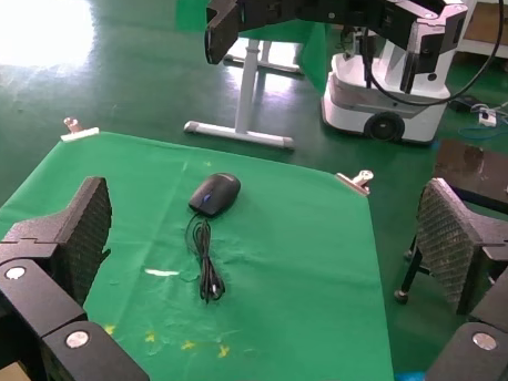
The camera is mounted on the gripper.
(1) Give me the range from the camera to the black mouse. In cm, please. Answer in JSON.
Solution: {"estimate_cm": 76.1}
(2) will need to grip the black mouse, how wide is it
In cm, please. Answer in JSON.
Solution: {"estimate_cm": 6.2}
